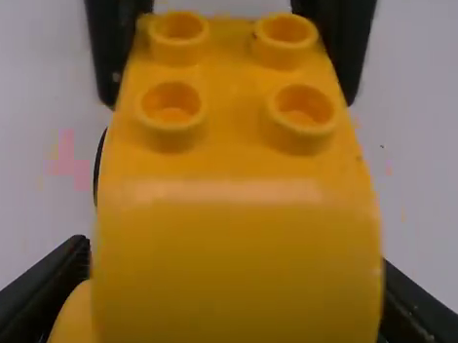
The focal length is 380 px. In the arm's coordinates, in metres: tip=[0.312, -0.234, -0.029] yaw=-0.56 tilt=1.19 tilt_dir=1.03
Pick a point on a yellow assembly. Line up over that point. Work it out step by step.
Yellow assembly: at (236, 237)
Going straight down, the gripper lands at: (209, 254)
Error right in the image: about 0.005 m
Error up in the image: about -0.019 m (measured in the arm's xy plane; from this camera angle, the point appears above the landing spot)
Image right, in the arm's axes = (cos(yaw), sin(yaw)) = (cos(-0.56), sin(-0.56)) = (0.847, -0.531)
Image up, in the arm's axes = (-sin(yaw), cos(yaw)) = (0.531, 0.847)
Move = error right * image right + error up * image up = 0.005 * (0.847, -0.531) + (-0.019) * (0.531, 0.847) = (-0.006, -0.019) m
New position = tip + move = (0.312, -0.234) + (-0.006, -0.019) = (0.306, -0.253) m
Distance to move = sqrt((-0.006)^2 + (-0.019)^2) = 0.01992 m
Lined up before moving (within 0.02 m)? 0.01992 < 0.02, so yes
